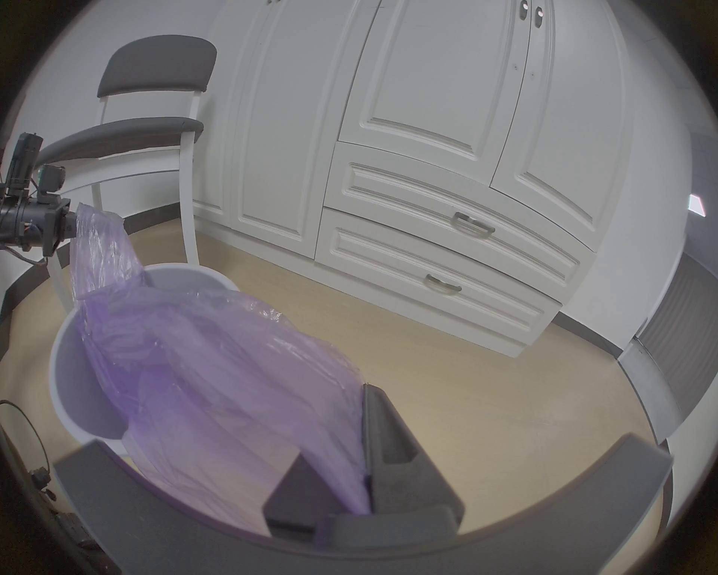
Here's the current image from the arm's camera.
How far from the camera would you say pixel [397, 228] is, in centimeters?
49.1 cm
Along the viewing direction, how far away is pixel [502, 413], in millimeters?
376 mm
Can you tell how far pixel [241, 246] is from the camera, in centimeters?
70.8 cm
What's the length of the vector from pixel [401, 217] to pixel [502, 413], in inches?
22.8 in
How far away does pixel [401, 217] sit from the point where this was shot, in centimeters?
47.4 cm
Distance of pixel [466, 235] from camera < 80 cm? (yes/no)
Yes
